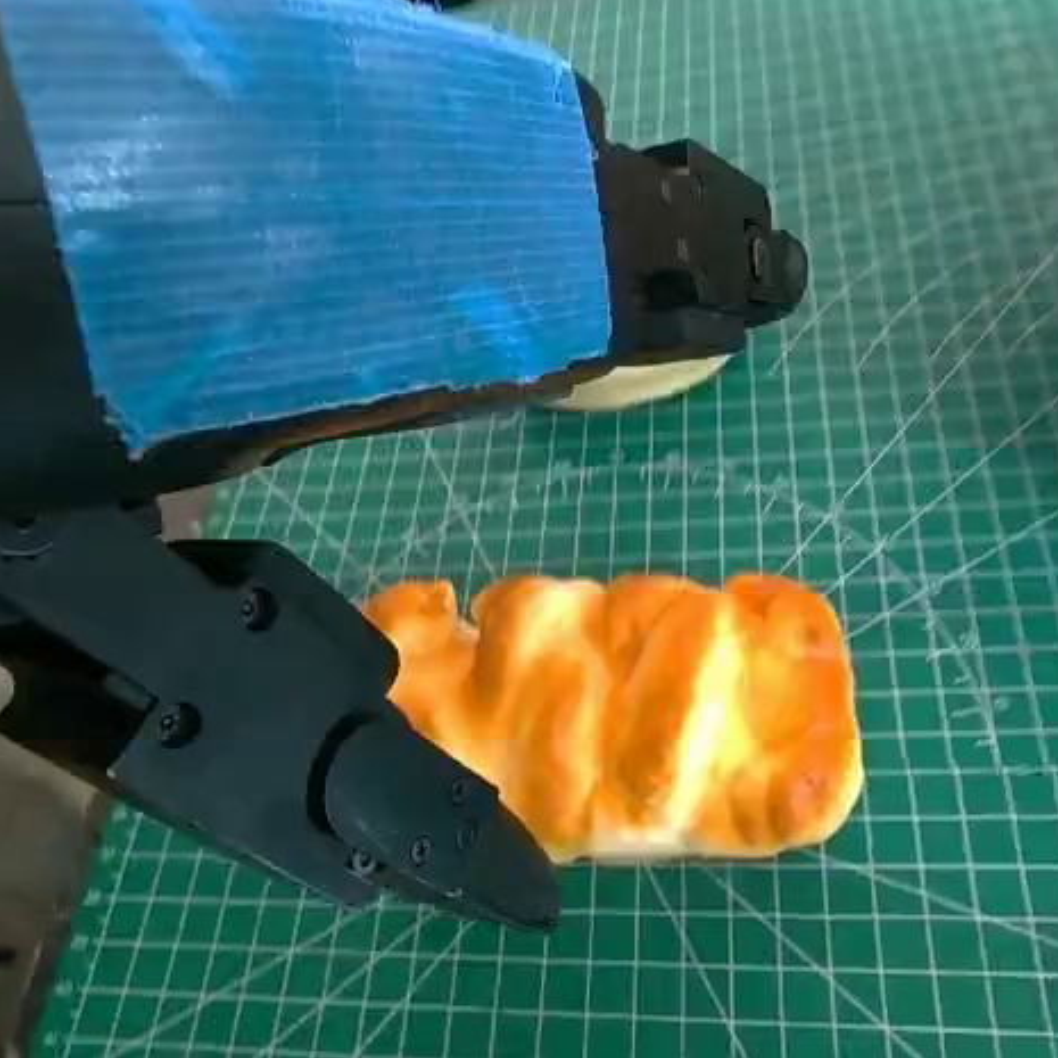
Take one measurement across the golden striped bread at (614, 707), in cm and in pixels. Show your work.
Physical size ≈ 5.5 cm
Opposite edges: (611, 581), (618, 861)
Apparent size = √((618 − 611)² + (861 − 581)²) = 280 px
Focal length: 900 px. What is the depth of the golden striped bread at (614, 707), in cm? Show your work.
Distance from the camera = focal length × physical size ÷ apparent size = 900 × 5.5 ÷ 280 = 17.7 cm
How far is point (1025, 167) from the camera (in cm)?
28.4
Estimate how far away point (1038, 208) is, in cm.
27.3
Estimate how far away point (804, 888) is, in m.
0.186
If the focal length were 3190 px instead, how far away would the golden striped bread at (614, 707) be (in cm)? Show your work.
Distance from the camera = focal length × physical size ÷ apparent size = 3190 × 5.5 ÷ 280 = 62.7 cm
